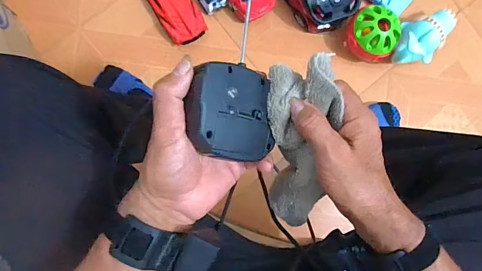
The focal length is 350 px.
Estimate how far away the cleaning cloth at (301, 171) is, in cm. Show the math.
Opposite edges: (290, 68), (294, 227)
Real size ≈ 15.4 cm
Apparent size = sqrt((294 - 290)^2 + (227 - 68)^2) = 159 px
Distance from the camera = focal length * real size / apparent size = 350 * 15.4 / 159 = 33.9 cm
